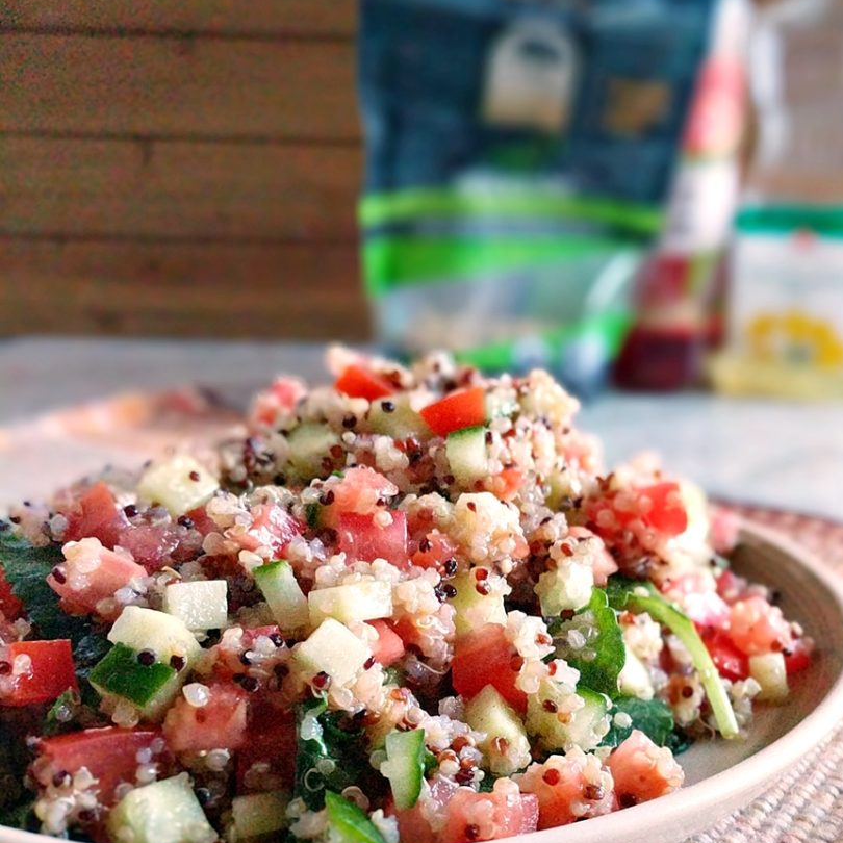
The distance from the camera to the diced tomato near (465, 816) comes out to 12.8 inches.
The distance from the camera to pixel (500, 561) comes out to 14.6 inches.
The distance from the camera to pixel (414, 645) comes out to 14.2 inches.
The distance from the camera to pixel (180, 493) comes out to 15.2 inches.
